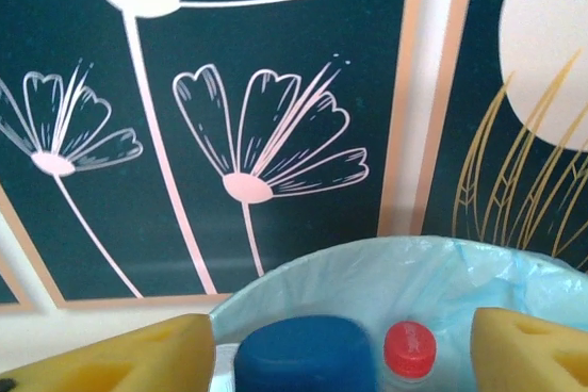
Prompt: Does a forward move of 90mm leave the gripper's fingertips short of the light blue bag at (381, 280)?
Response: Yes

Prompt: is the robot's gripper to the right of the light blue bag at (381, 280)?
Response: No

